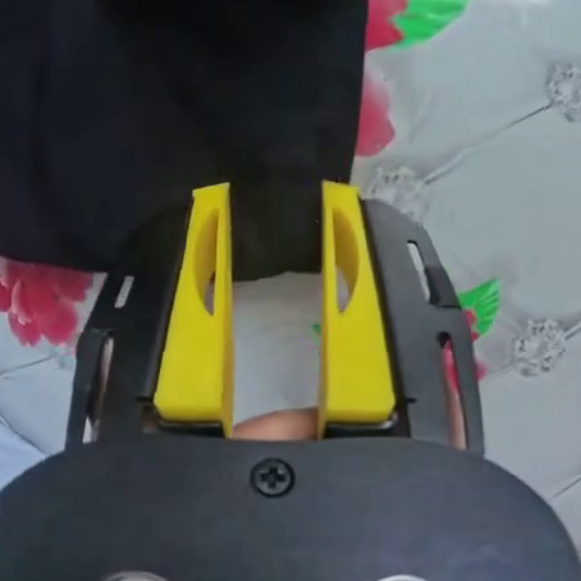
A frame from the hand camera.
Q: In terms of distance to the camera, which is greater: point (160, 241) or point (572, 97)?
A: My answer is point (572, 97).
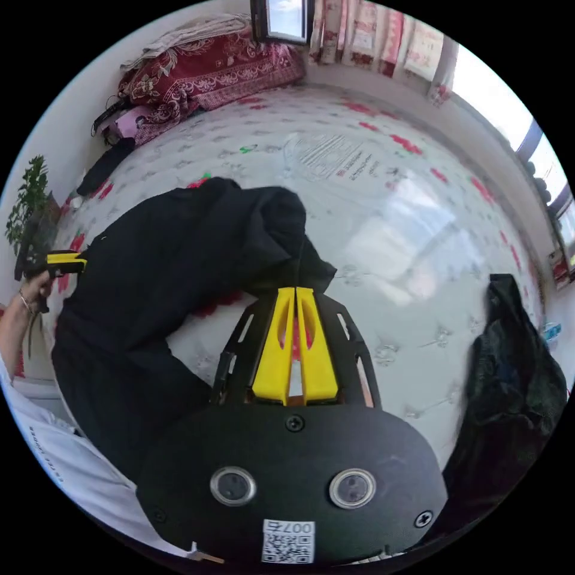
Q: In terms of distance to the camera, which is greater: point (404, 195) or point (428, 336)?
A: My answer is point (404, 195).
